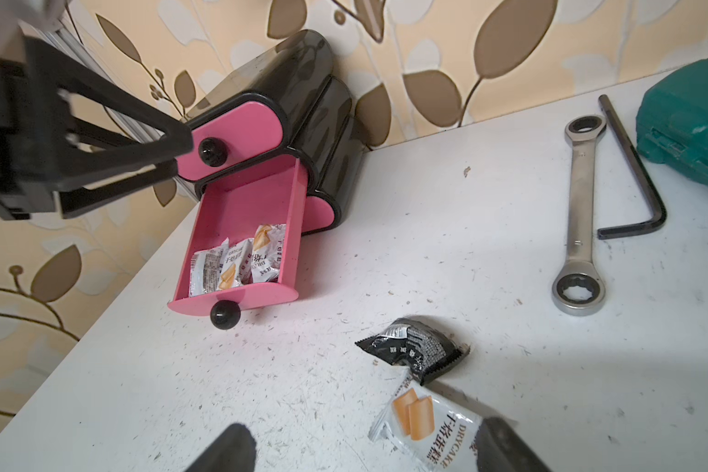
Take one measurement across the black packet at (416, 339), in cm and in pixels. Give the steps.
Real size ≈ 3.6 cm
Opposite edges: (401, 365), (425, 325)
Apparent size = sqrt((425 - 401)^2 + (365 - 325)^2) = 47 px
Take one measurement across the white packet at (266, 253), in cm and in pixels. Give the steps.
Real size ≈ 6.4 cm
Opposite edges: (263, 282), (270, 225)
Apparent size = sqrt((270 - 263)^2 + (282 - 225)^2) = 57 px
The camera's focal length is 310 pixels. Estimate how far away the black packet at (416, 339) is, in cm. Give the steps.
Distance = focal length * real size / apparent size = 310 * 3.6 / 47 = 23.7 cm
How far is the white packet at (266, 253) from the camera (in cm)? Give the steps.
Distance = focal length * real size / apparent size = 310 * 6.4 / 57 = 34.8 cm
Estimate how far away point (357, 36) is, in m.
0.421
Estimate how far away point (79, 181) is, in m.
0.177
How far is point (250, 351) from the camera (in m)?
0.359
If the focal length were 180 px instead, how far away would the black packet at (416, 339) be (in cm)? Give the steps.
Distance = focal length * real size / apparent size = 180 * 3.6 / 47 = 13.8 cm
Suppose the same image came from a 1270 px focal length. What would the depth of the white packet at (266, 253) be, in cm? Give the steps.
Distance = focal length * real size / apparent size = 1270 * 6.4 / 57 = 142.6 cm
